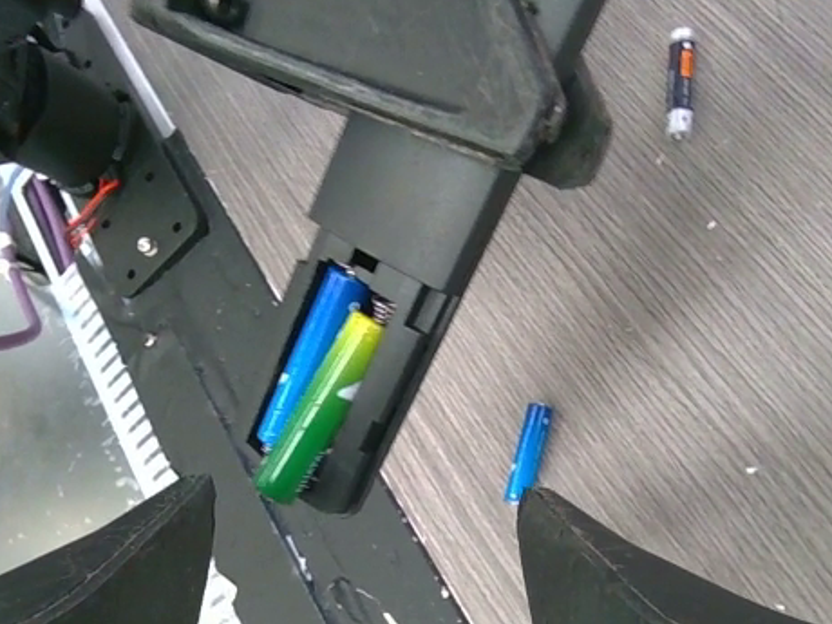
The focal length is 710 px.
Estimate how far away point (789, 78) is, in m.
0.262
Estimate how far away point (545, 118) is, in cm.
11.2
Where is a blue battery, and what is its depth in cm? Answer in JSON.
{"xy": [344, 293], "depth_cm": 14.6}
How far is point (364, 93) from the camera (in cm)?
12.7
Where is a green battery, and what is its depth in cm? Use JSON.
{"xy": [288, 465], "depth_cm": 14.8}
